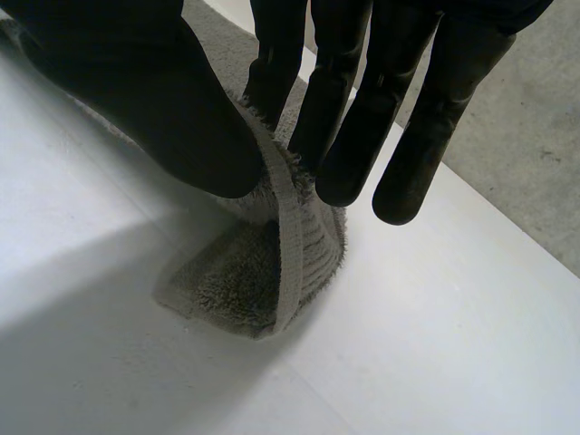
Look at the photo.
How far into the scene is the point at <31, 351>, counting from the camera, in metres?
0.110
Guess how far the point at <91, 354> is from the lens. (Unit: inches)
4.6
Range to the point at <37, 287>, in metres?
0.122
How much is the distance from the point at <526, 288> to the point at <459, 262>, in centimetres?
12.2
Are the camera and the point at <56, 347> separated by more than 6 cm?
yes
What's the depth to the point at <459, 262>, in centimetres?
33.1
